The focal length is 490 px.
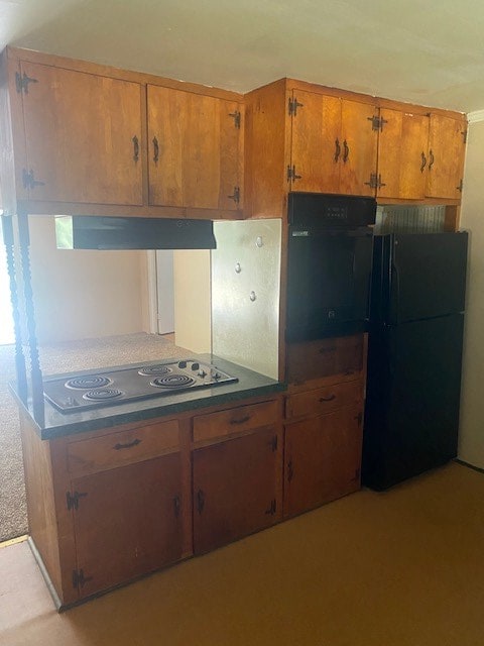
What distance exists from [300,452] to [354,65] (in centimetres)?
192

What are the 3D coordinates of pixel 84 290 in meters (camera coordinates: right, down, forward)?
(-2.23, -0.46, 6.89)

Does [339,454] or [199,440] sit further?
[339,454]

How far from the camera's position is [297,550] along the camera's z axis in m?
2.43

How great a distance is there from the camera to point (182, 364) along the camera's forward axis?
2762mm

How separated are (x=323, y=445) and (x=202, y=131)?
1.78 meters

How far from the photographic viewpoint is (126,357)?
6051 millimetres

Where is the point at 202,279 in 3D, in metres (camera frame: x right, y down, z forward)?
(-0.36, -0.39, 4.36)

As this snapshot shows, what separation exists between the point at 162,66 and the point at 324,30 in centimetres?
74

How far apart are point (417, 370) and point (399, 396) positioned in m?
0.21

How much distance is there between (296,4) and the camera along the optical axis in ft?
5.27

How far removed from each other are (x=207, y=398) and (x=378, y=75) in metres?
1.72

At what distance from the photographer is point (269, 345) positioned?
255cm

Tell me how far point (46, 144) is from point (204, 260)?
2.38 m

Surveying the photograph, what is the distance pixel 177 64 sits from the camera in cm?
213

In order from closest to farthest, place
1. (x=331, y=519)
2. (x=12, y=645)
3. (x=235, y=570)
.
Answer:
(x=12, y=645) < (x=235, y=570) < (x=331, y=519)

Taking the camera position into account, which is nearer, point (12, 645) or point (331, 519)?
point (12, 645)

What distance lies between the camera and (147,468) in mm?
2133

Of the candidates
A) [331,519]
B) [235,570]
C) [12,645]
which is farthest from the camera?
[331,519]

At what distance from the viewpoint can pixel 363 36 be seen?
73.6 inches

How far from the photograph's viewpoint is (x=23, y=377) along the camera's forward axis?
2.25m

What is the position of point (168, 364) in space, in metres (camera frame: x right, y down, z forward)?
(-0.42, 0.24, 2.77)

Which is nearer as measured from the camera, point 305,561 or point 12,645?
point 12,645
